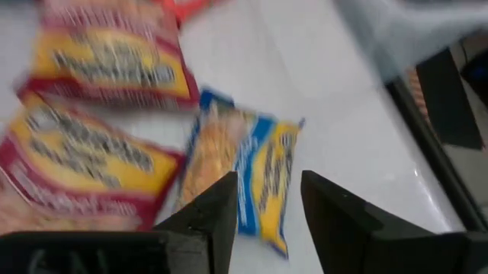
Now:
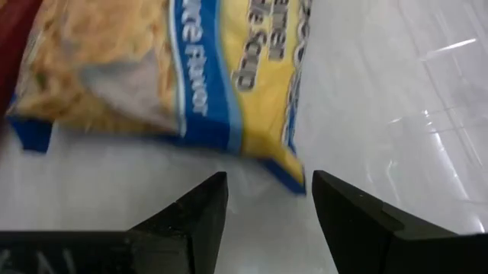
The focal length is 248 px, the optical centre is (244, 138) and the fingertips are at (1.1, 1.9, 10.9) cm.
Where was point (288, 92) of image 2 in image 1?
[280, 210]
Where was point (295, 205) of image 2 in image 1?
[283, 265]
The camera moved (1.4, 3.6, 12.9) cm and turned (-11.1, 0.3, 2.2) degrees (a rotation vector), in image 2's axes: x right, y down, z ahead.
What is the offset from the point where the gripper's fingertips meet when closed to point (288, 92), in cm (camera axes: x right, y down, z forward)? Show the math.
Same point in image 1: (280, 210)
Lens distortion: small
Without the rotation = (280, 210) rotated by (11.1, -0.3, -2.2) degrees = (279, 159)
Parallax in y = 159 - 92 = 67 px
Pixels from centre = 159 - 138 = 21 px
Depth = (focal length · move down - pixels from centre · move ahead) / parallax = (248 · 3.6 - 21 · 12.9) / 67 = (892.8 - 270.9) / 67 = 621.9 / 67 = 9.3 cm
Right of the camera = (x - centre x) · depth / focal length = (288 - 244) · 9.3 / 248 = 1.7 cm
Down from the camera = (y - centre y) · depth / focal length = (92 - 138) · 9.3 / 248 = -1.7 cm
Offset = (right, down, depth) - fingertips = (1.7, -1.7, 9.3) - (1.1, 1.9, 10.9) = (0.6, -3.6, -1.6) cm
Between the fingers? no
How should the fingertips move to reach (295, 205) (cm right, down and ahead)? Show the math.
Same point in image 1: (283, 265)
Lens distortion: small
Without the rotation = (283, 265) rotated by (11.1, -0.3, -2.2) degrees = (282, 208)
Parallax in x = 282 - 295 = -13 px
Pixels from centre = 282 - 244 = 38 px
Depth = (focal length · move right - pixels from centre · move ahead) / parallax = (248 · 1.4 - 38 · 12.9) / (-13) = (347.2 - 490.2) / (-13) = -143 / (-13) = 11.0 cm
Right of the camera = (x - centre x) · depth / focal length = (295 - 244) · 11.0 / 248 = 2.3 cm
Down from the camera = (y - centre y) · depth / focal length = (205 - 138) · 11.0 / 248 = 3.0 cm
Offset = (right, down, depth) - fingertips = (2.3, 3.0, 11.0) - (1.1, 1.9, 10.9) = (1.2, 1.1, 0.1) cm
Between the fingers? maybe
